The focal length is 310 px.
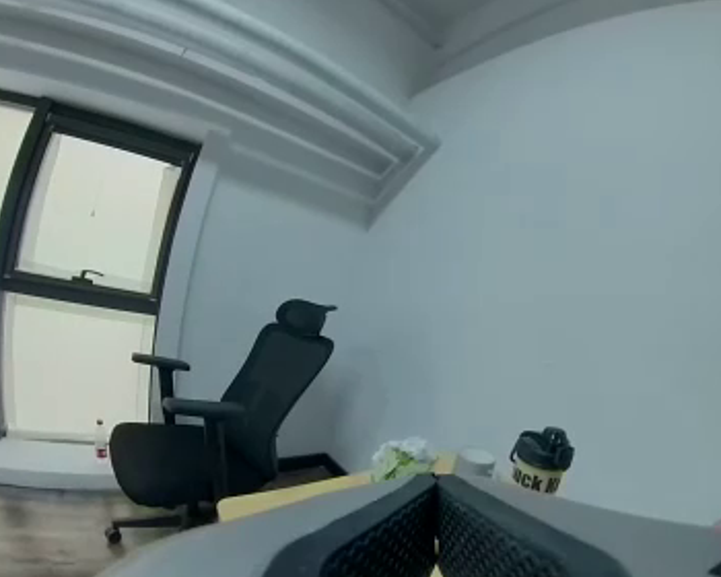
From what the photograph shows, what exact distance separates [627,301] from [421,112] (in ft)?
5.400

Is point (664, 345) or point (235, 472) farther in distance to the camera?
point (235, 472)

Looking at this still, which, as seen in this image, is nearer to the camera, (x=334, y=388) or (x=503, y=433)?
(x=503, y=433)

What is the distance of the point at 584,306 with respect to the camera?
83.9 cm

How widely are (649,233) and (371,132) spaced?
4.716ft

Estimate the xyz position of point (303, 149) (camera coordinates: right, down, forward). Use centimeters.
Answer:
(-34.0, -79.2, 176.7)

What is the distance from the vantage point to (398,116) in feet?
4.733

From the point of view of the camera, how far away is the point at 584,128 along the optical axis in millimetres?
936

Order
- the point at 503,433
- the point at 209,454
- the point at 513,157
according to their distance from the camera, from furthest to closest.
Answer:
the point at 513,157
the point at 503,433
the point at 209,454

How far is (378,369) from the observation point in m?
1.663

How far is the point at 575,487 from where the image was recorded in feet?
2.343

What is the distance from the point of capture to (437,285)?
1.413 meters

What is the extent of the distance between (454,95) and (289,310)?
147.4 cm

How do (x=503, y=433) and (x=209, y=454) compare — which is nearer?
(x=209, y=454)

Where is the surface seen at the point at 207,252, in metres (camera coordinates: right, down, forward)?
(-0.770, -0.187, 1.559)

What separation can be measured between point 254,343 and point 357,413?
0.705m

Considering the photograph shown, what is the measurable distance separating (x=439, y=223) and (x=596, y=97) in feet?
2.905

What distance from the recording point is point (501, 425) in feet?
3.264

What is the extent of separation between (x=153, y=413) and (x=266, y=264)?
997mm

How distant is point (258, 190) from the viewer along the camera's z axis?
5.466 ft

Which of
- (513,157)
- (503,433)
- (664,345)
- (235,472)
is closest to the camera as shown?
(664,345)

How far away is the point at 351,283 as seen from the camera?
199.1 cm

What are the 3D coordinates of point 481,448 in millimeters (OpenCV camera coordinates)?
(450, 624, 1044)
